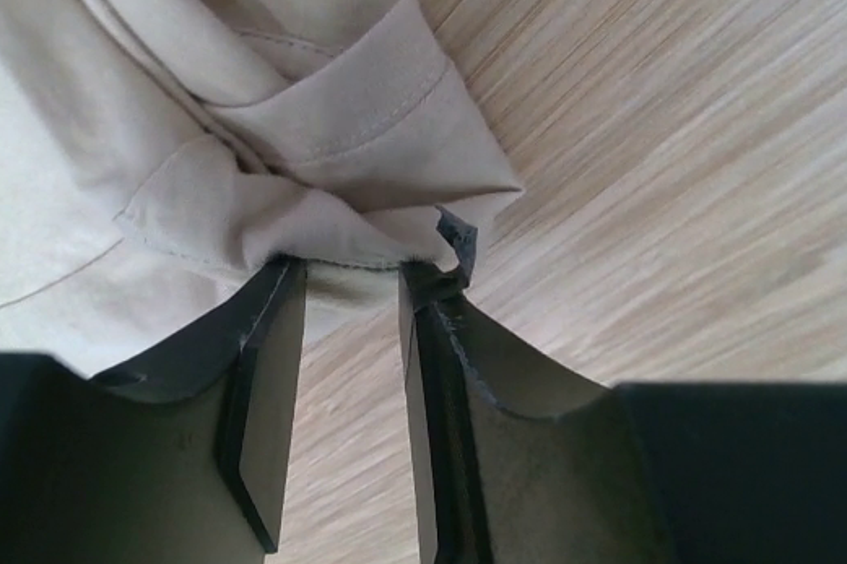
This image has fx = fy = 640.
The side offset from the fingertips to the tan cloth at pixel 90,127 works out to 6 centimeters to the left.
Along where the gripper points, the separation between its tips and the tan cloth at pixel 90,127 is 3 centimeters.
